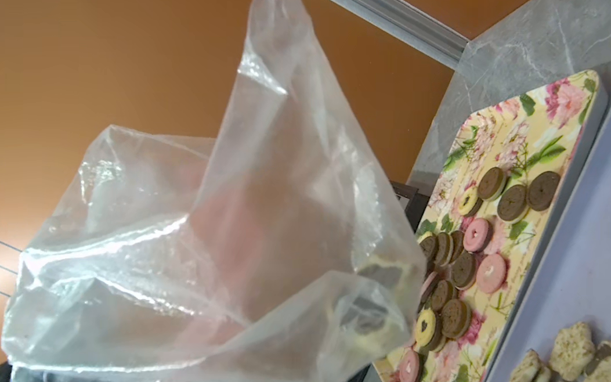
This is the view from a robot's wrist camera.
Is the point at [44, 296] further back in the scene than the point at [566, 55]?
A: No
B: Yes
-> A
What distance is the point at [15, 237] from the camera at?
A: 322 millimeters
B: 681 millimeters
C: 1439 millimeters
-> B
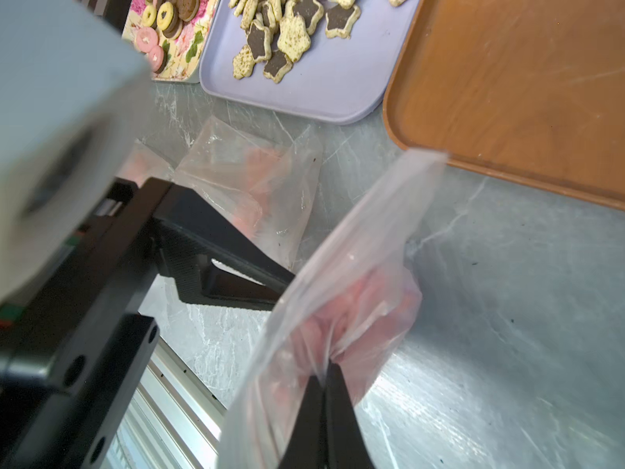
Is the point at [497, 59] further back in the scene than the point at [191, 67]?
A: No
B: Yes
-> A
What distance is the point at [270, 58] from the camera at?
A: 119 millimeters
B: 58 millimeters
C: 488 millimeters
D: 241 millimeters
-> D
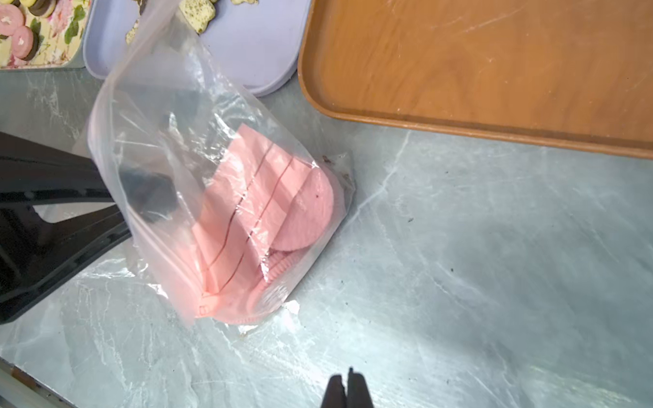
Is the point at [192, 405] further back in the scene than the point at [14, 117]?
A: Yes
B: No
-> B
What distance is the point at [96, 71] from the camera at?
A: 298 millimeters
B: 166 millimeters
C: 93 millimeters
-> A
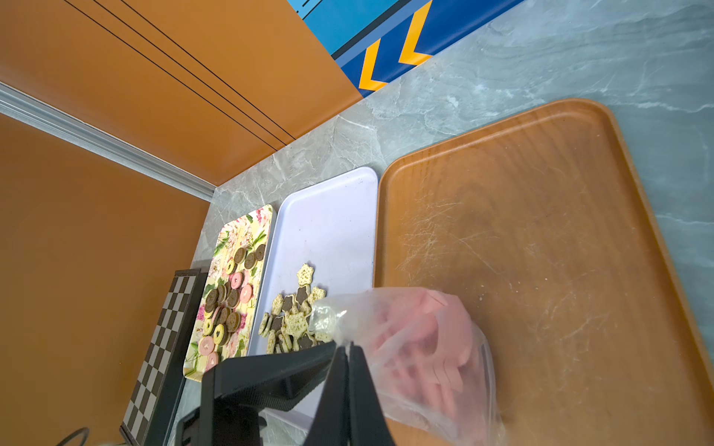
Is the point at [233, 309] further back in the scene than the point at [543, 141]?
A: Yes
B: No
-> A
What distance is the point at [597, 71] from the camera at?
A: 231 millimeters
B: 139 millimeters
-> A
